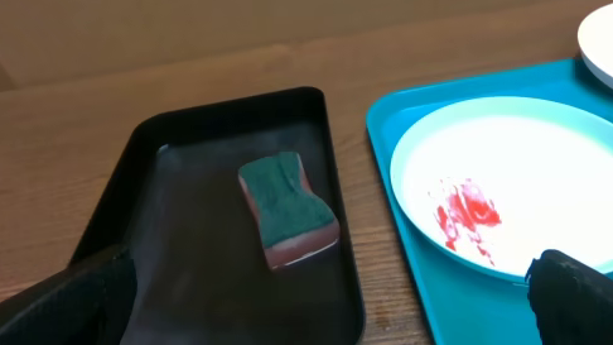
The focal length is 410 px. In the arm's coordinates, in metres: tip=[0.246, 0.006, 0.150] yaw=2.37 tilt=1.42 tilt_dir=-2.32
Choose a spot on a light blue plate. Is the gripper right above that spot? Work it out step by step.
Light blue plate: at (534, 187)
Going straight down, the gripper lands: below the image
Error right in the image ≈ 0.130 m
Error up in the image ≈ 0.169 m
Image right, in the arm's axes = (cos(yaw), sin(yaw)) = (cos(2.37), sin(2.37)) = (-0.717, 0.697)
Image up, in the arm's axes = (-sin(yaw), cos(yaw)) = (-0.697, -0.717)
Move = error right × image right + error up × image up = 0.130 × (-0.717, 0.697) + 0.169 × (-0.697, -0.717) = (-0.211, -0.031) m
Target = tip + move = (0.246, 0.006) + (-0.211, -0.031) = (0.035, -0.025) m
Distance to move = √((-0.211)² + (-0.031)²) = 0.213 m
Lined up (within 0.02 m)? 0.213 ≥ 0.02, so no
